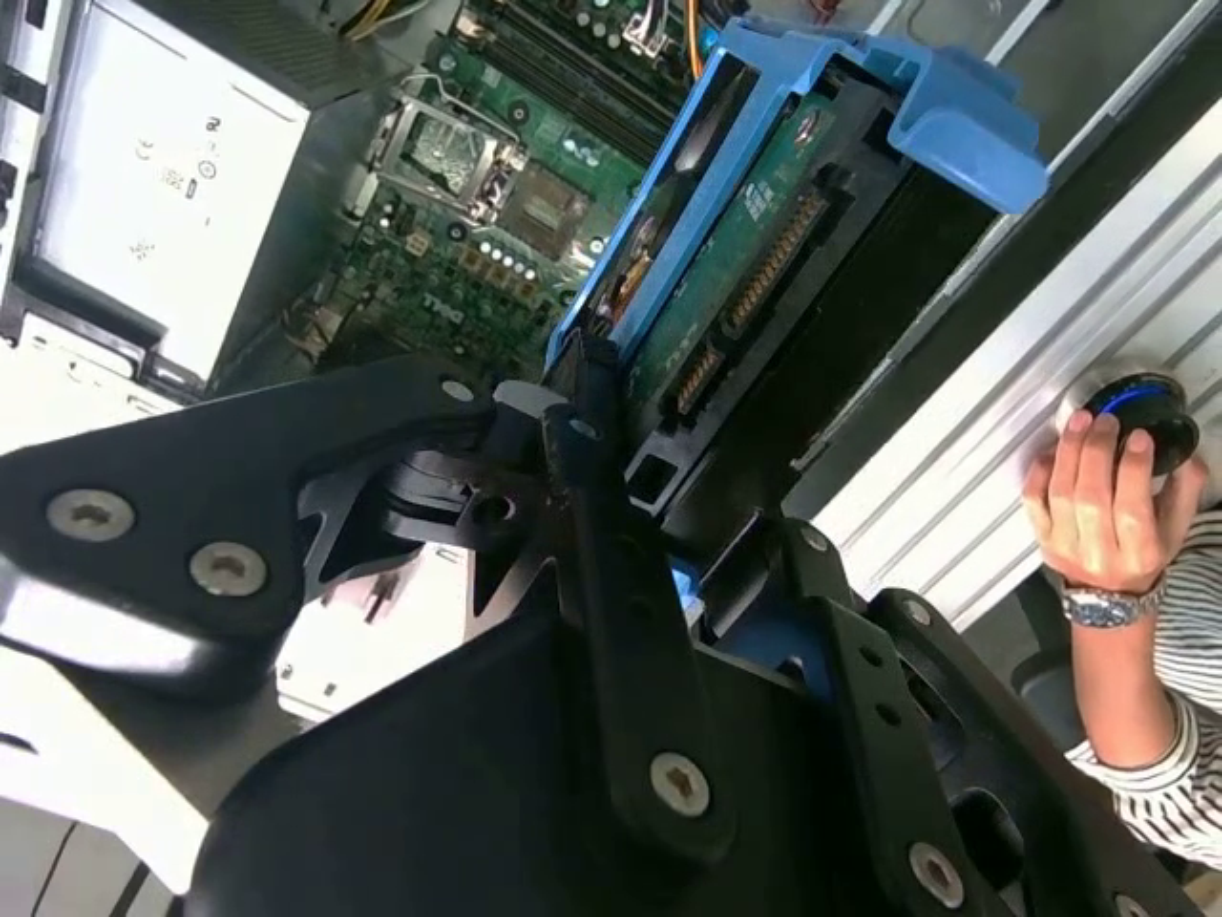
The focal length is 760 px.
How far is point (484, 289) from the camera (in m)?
0.452
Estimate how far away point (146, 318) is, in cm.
31.5
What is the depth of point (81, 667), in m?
0.062
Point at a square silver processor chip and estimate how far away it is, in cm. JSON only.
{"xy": [545, 211], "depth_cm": 42.5}
